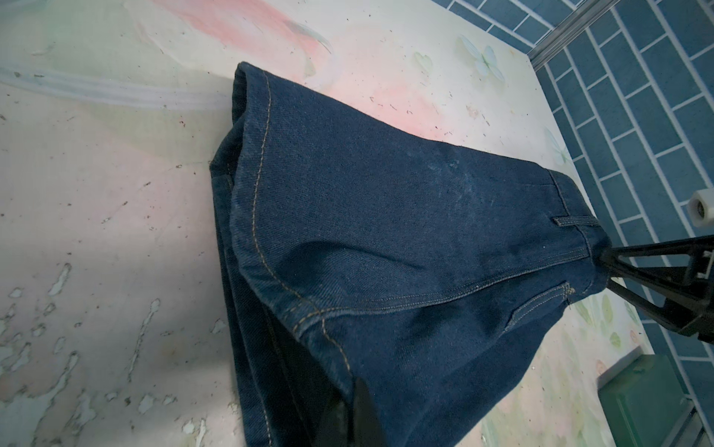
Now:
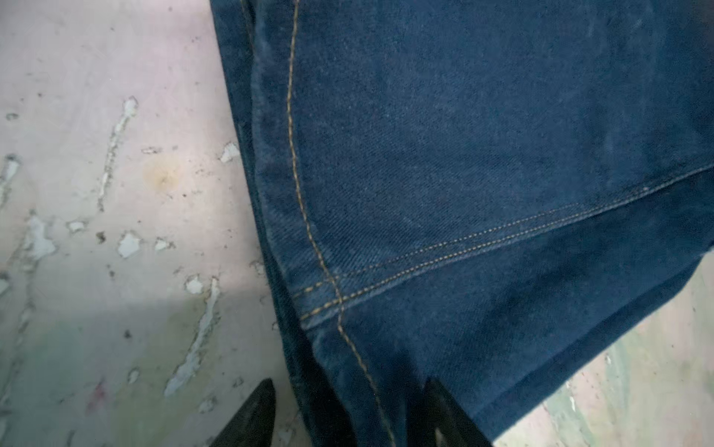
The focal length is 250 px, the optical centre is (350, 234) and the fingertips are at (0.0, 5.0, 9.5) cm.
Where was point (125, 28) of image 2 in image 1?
[157, 254]
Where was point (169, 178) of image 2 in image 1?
[177, 351]
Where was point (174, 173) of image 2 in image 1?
[180, 347]
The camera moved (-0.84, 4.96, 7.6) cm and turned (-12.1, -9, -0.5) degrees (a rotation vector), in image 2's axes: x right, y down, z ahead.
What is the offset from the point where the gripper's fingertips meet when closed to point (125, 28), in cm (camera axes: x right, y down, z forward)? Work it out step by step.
Match in image 1: (157, 254)
Lens distortion: small, but non-square pixels can throw off triangulation
Depth ≈ 9.6 cm
Right of the camera ≈ -8.7 cm
Down from the camera ≈ -7.5 cm
Offset = (right, down, depth) − fingertips = (-8.7, -7.5, 9.6) − (0.0, 5.0, 9.5) = (-8.7, -12.5, 0.1) cm
Would closing now pinch that exact spot? no
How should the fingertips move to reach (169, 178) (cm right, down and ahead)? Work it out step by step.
Match in image 1: (177, 351)
Lens distortion: small, but non-square pixels can throw off triangulation
Depth ≈ 9.5 cm
Right of the camera = (x − centre x) × depth ÷ focal length = (169 − 350) × 9.5 ÷ 250 = -6.9 cm
Down from the camera = (y − centre y) × depth ÷ focal length = (178 − 234) × 9.5 ÷ 250 = -2.1 cm
Offset = (right, down, depth) − fingertips = (-6.9, -2.1, 9.5) − (0.0, 5.0, 9.5) = (-6.9, -7.1, 0.0) cm
Would closing now pinch that exact spot? no
